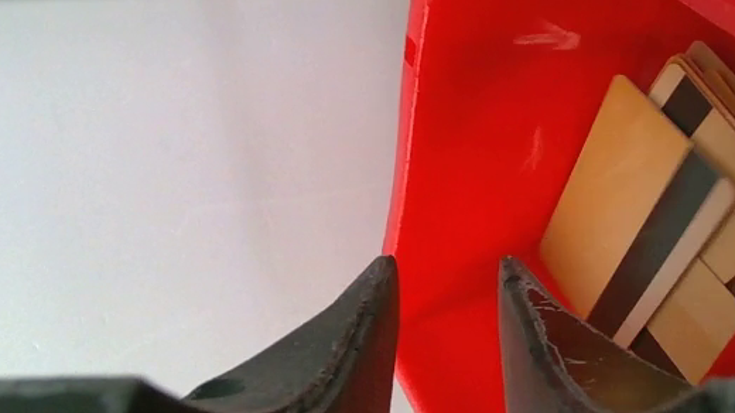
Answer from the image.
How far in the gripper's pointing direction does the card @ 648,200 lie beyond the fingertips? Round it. 4 cm.
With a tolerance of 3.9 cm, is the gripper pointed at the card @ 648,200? No.
